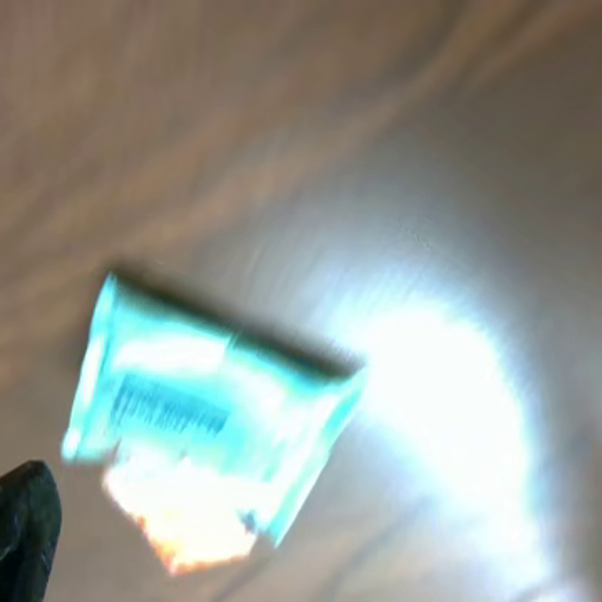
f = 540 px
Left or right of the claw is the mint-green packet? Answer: Going by the photo, left.
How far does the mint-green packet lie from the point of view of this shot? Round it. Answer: Its depth is about 27 cm.
